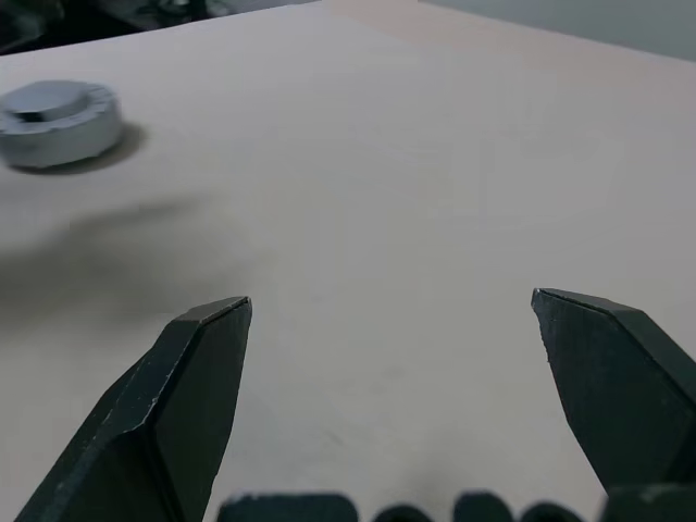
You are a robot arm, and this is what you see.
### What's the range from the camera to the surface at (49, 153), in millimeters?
About 293 millimeters.

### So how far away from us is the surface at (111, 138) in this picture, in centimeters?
About 31.5 centimeters.

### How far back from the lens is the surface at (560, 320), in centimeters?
About 9.0 centimeters.

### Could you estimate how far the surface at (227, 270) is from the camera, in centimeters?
About 22.1 centimeters.

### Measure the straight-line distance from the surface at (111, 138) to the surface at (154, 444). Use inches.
About 12.5 inches.

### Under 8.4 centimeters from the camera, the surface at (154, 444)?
Yes.

